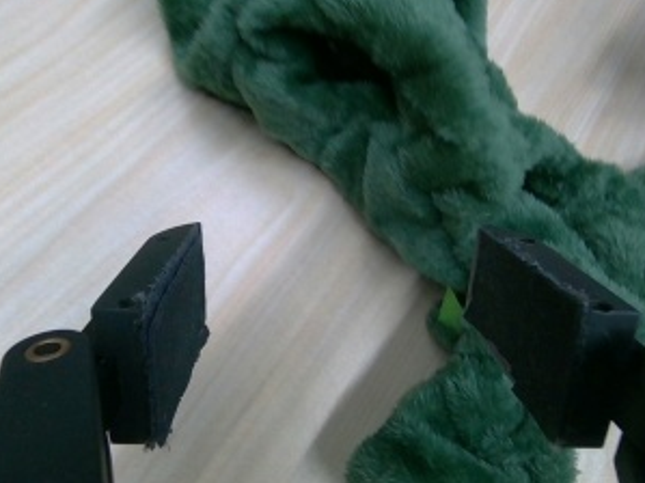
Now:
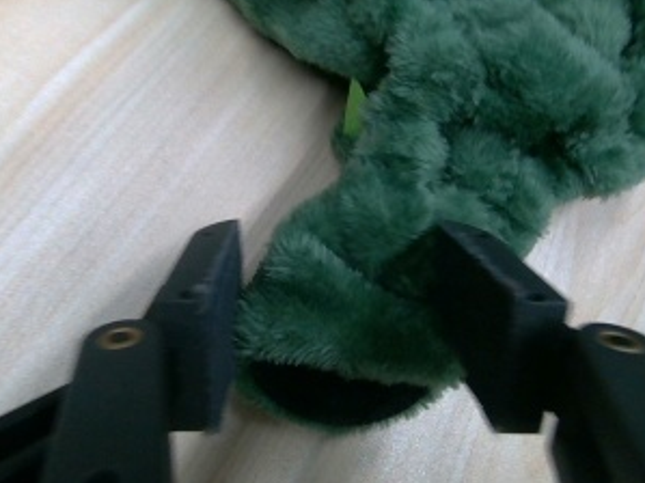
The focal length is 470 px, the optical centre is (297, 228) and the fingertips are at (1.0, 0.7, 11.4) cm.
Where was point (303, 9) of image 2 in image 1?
[416, 233]
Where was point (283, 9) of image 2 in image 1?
[399, 227]
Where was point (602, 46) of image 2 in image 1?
[631, 266]
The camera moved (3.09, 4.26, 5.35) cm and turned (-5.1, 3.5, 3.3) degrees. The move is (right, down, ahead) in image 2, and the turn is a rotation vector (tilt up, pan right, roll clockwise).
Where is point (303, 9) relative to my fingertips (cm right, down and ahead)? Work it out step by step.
In image 1: (416, 233)
Lens distortion: small
Without the rotation = (416, 233) rotated by (5.1, -3.5, -3.3) degrees = (385, 185)
Shift in y = 185 - 9 = 176 px
Pixels from centre = 185 - 228 = -43 px
Depth = (focal length · move down - pixels from centre · move ahead) / shift = (470 · 4.26 - (-43) · 5.35) / 176 = (2002.2 - (-230.05)) / 176 = 2232.25 / 176 = 12.7 cm
Right of the camera = (x - centre x) · depth / focal length = (303 - 297) · 12.7 / 470 = 0.2 cm
Down from the camera = (y - centre y) · depth / focal length = (9 - 228) · 12.7 / 470 = -5.9 cm
From the fingertips = (right, down, depth) - fingertips = (0.2, -5.9, 12.7) - (1.0, 0.7, 11.4) = (-0.8, -6.6, 1.3) cm
Between the fingers? no
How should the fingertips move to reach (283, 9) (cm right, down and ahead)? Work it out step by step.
In image 1: (399, 227)
Lens distortion: small
Without the rotation = (399, 227) rotated by (5.1, -3.5, -3.3) degrees = (368, 180)
Shift in y = 180 - 9 = 171 px
Pixels from centre = 180 - 228 = -48 px
Depth = (focal length · move down - pixels from centre · move ahead) / shift = (470 · 4.26 - (-48) · 5.35) / 171 = (2002.2 - (-256.8)) / 171 = 2259 / 171 = 13.2 cm
Right of the camera = (x - centre x) · depth / focal length = (283 - 297) · 13.2 / 470 = -0.4 cm
Down from the camera = (y - centre y) · depth / focal length = (9 - 228) · 13.2 / 470 = -6.2 cm
From the fingertips = (right, down, depth) - fingertips = (-0.4, -6.2, 13.2) - (1.0, 0.7, 11.4) = (-1.4, -6.9, 1.8) cm
Between the fingers? no
